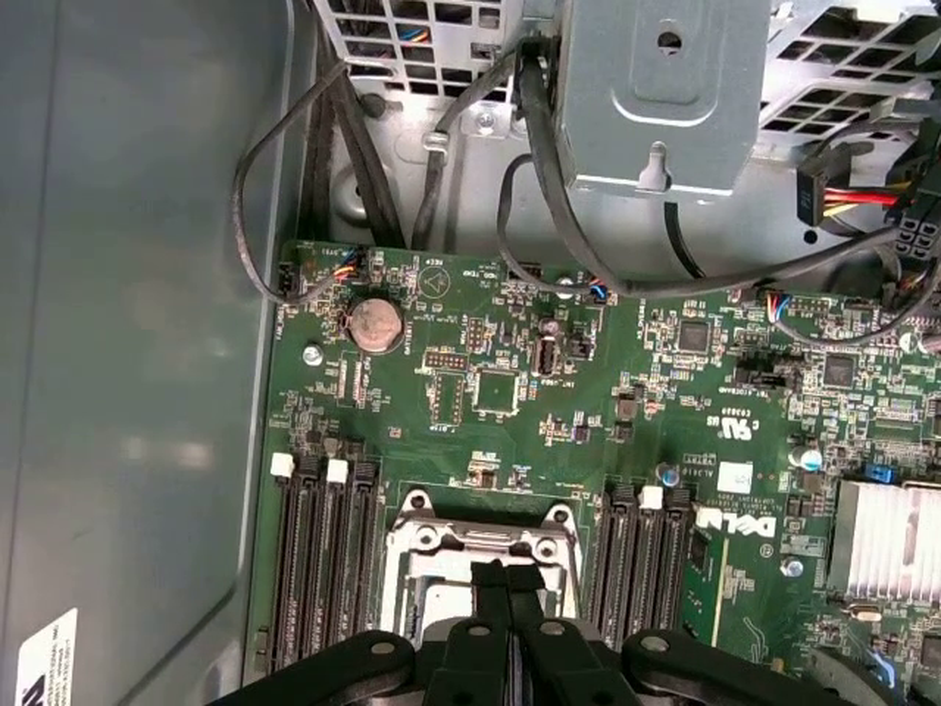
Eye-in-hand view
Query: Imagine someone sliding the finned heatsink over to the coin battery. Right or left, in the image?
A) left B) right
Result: A
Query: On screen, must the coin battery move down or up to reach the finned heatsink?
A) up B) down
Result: B
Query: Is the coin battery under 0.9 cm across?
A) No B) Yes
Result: A
